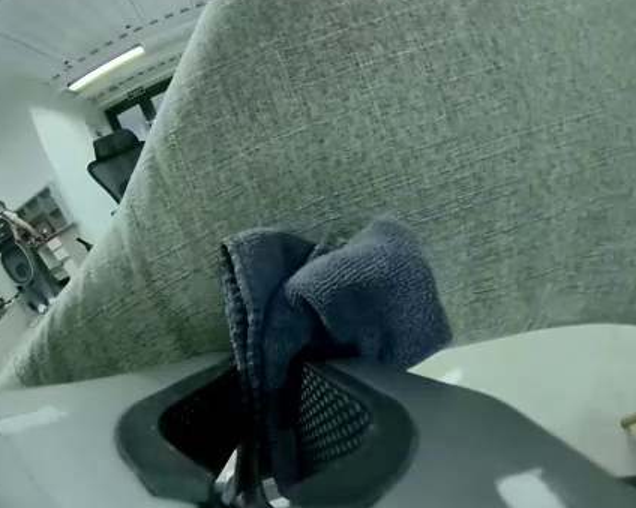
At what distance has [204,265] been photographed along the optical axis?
0.292 ft

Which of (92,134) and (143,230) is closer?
(143,230)

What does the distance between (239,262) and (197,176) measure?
0.042 m

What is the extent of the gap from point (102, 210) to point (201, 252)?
12.251ft

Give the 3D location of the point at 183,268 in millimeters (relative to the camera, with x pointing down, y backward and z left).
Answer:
(7, -86, 57)

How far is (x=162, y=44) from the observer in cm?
211.2

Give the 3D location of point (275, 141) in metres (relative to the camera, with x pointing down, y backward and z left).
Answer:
(-0.047, -0.087, 0.017)

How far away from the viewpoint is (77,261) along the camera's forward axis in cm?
175.6

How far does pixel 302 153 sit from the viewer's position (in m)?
0.090

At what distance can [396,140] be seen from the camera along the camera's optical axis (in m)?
0.088

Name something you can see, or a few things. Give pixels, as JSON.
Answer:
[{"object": "dark blue cloth", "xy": [345, 297]}]

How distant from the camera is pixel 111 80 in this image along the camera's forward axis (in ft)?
6.963

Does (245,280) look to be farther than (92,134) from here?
No

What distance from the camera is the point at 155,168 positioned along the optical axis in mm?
76

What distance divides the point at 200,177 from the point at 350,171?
0.065 metres

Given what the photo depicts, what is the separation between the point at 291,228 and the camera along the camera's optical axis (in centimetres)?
10.0

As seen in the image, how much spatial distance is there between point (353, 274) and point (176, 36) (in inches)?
173.97

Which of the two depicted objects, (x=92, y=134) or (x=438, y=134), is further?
(x=92, y=134)
